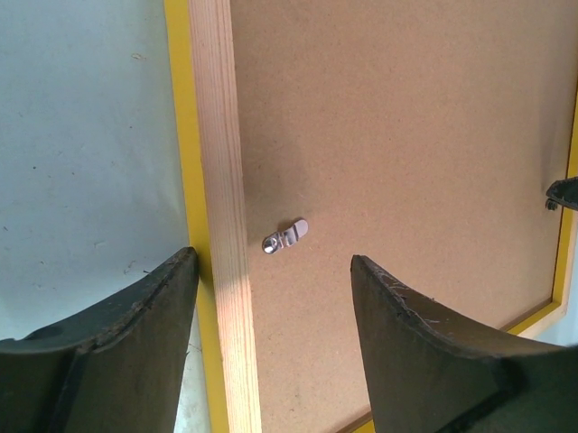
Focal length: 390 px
Question: How far into the scene is the point at <352, 59>, counting from the camera? No need to be exact.
Answer: Depth: 177 millimetres.

Question: Any backing board in view? (yes/no)
Answer: yes

Question: Where along the depth axis is the point at <507, 323>, counting from the camera? No need to be exact.
Answer: Roughly 319 millimetres.

